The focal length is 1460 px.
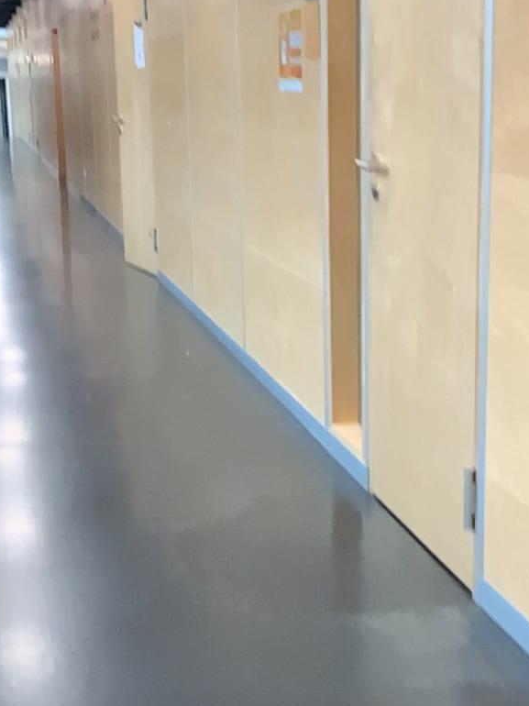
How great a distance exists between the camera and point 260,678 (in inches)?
128

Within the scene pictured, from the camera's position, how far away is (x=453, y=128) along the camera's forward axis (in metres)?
3.68

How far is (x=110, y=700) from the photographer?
10.3 feet

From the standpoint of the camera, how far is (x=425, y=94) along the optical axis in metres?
3.96

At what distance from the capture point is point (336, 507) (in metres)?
4.62

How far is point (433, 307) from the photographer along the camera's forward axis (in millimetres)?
3948

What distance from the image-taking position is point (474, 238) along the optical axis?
142 inches
